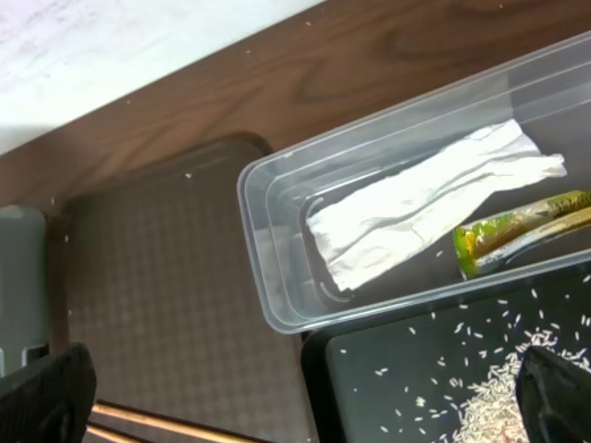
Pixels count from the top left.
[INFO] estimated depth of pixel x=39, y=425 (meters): 0.079
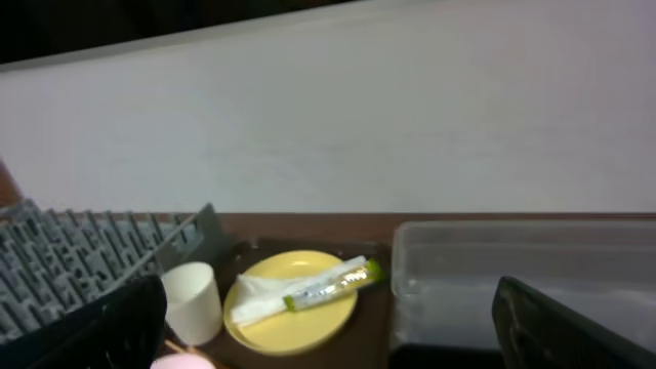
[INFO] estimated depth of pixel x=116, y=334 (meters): 0.075
